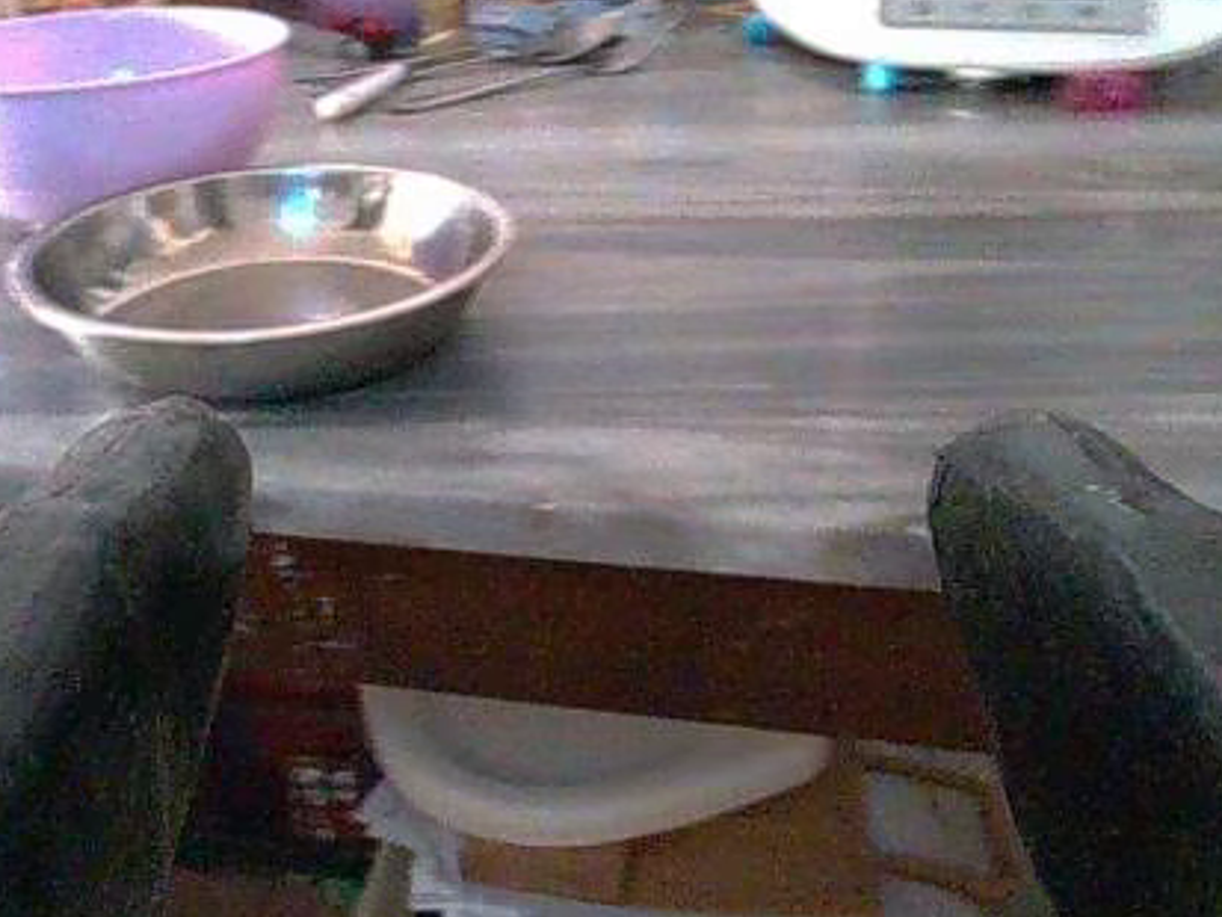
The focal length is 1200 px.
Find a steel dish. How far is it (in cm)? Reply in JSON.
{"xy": [261, 270], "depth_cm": 37.7}
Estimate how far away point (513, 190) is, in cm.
47.7
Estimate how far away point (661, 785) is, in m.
0.75
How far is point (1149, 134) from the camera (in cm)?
53.4
